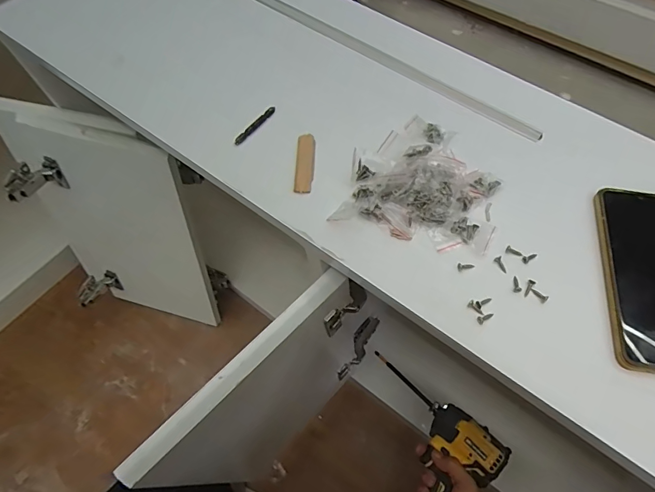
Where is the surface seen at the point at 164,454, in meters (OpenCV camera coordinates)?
(-0.134, 0.175, 0.363)

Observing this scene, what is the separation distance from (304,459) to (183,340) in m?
0.365

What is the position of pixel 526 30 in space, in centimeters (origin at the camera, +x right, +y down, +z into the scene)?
(75.8, -81.8, 148.2)

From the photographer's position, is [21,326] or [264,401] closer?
[264,401]

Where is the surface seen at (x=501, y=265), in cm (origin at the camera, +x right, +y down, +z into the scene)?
(15.8, 1.8, 35.5)

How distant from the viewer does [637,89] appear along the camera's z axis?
1385mm

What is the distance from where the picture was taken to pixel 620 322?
0.313 meters

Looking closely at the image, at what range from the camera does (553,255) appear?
35.2 centimetres

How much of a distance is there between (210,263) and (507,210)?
641mm

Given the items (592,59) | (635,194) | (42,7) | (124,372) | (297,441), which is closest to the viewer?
(635,194)

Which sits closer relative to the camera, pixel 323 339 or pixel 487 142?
pixel 487 142

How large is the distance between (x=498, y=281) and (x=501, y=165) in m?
0.132

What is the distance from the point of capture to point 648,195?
0.364 metres

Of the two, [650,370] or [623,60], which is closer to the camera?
[650,370]

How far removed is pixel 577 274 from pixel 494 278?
0.239ft

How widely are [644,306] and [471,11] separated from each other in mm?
1611

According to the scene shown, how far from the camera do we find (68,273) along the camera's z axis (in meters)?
1.026

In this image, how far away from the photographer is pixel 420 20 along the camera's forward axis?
1.657m

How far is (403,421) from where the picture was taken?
0.778 m

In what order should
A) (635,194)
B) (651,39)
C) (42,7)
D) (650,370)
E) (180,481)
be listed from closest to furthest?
(650,370), (635,194), (180,481), (42,7), (651,39)

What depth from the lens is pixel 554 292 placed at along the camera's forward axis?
1.104 feet

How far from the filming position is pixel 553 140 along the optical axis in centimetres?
41.8

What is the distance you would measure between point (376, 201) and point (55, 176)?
60.8cm
